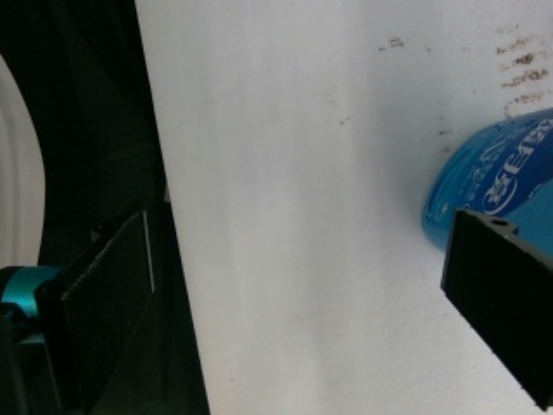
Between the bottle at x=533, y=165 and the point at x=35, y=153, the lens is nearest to the bottle at x=533, y=165.
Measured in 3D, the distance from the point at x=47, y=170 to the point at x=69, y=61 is 7.7 cm.
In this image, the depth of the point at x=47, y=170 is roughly 24.3 cm.
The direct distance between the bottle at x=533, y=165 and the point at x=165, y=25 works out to 22.7 cm.
